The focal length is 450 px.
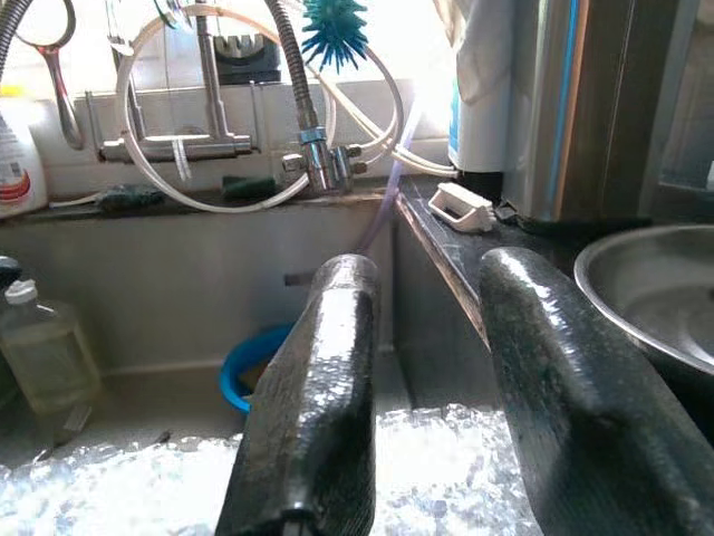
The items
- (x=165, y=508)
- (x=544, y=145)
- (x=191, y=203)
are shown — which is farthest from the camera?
(x=191, y=203)

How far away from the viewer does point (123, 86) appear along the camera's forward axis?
484mm

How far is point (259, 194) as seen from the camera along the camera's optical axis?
0.525m

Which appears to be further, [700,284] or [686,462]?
[700,284]

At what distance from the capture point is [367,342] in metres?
0.068

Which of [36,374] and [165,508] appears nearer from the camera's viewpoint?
[165,508]

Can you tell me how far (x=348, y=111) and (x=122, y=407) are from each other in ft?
1.435

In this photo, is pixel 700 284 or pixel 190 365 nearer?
pixel 700 284

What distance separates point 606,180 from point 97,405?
1.946 feet

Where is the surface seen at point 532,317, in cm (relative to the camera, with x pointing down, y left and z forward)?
(0.9, -2.8, 7.1)

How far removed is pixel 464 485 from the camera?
0.423ft

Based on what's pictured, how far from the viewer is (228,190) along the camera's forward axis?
0.509 meters

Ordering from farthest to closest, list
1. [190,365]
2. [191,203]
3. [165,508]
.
[190,365], [191,203], [165,508]

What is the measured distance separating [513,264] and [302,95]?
12.40 inches

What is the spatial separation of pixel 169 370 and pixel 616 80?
581 millimetres

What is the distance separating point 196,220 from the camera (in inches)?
20.69

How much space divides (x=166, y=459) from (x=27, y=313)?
470 millimetres

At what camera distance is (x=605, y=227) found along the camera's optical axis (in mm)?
354

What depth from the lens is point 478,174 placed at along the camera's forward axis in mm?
461

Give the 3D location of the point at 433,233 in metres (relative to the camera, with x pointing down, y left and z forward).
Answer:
(-0.024, -0.065, 0.382)

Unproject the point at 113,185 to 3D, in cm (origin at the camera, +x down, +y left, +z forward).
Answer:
(-9.3, 29.9, 54.2)

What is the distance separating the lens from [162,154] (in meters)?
0.508

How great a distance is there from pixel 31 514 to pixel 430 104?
523mm
